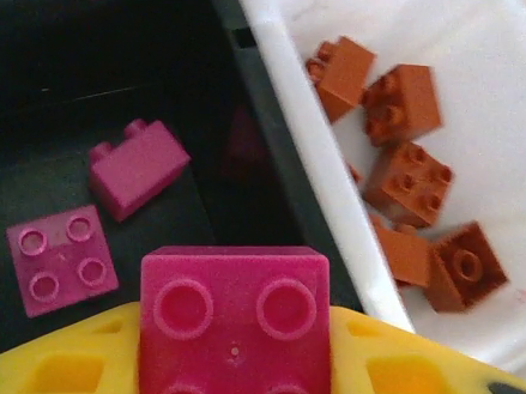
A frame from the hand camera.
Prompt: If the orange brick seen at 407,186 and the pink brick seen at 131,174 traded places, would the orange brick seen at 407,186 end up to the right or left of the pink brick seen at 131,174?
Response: left

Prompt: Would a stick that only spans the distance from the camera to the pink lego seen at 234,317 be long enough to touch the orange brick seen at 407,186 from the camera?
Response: no

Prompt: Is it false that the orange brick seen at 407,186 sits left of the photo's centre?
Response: yes

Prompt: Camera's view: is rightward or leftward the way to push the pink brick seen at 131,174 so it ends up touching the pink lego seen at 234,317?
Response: rightward

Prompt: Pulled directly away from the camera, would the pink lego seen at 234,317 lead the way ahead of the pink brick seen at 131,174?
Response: no

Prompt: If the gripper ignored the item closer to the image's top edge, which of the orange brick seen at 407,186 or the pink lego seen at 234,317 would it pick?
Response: the pink lego

